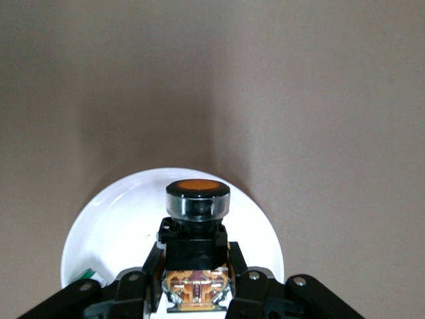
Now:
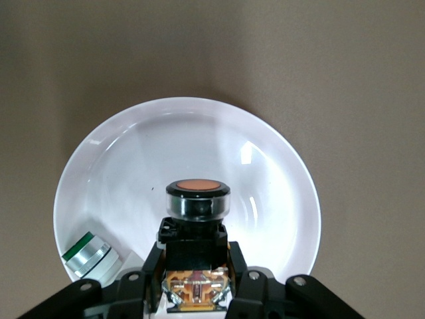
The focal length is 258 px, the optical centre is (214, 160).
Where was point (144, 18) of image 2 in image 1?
[156, 103]
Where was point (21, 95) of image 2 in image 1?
[49, 151]
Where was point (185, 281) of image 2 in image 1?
moved
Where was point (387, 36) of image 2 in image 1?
[340, 133]
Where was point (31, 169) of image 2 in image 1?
[47, 212]
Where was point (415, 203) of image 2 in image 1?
[361, 263]
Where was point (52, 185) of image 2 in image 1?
[63, 226]
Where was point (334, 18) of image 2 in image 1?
[301, 116]
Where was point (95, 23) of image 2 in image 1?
[117, 103]
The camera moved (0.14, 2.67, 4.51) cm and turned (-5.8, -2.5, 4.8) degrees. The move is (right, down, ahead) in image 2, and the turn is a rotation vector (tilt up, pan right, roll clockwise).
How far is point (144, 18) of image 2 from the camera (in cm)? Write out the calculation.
Same point in image 1: (156, 103)
Lens distortion: small
Corrected for the turn = (156, 103) rotated by (5.8, 2.5, -4.8) degrees = (161, 80)
Disparity in y = 80 - 18 = 62 px
Pixels from centre = 80 - 160 = -80 px
Depth = (focal length · move down - pixels from centre · move ahead) / disparity = (258 · 2.67 - (-80) · 4.51) / 62 = (688.86 - (-360.8)) / 62 = 1049.66 / 62 = 16.9 cm
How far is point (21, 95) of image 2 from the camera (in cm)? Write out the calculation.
Same point in image 1: (49, 151)
Lens distortion: small
Corrected for the turn = (49, 151) rotated by (5.8, 2.5, -4.8) degrees = (62, 138)
Disparity in y = 138 - 95 = 43 px
Pixels from centre = 138 - 160 = -22 px
Depth = (focal length · move down - pixels from centre · move ahead) / disparity = (258 · 2.67 - (-22) · 4.51) / 43 = (688.86 - (-99.22)) / 43 = 788.08 / 43 = 18.3 cm
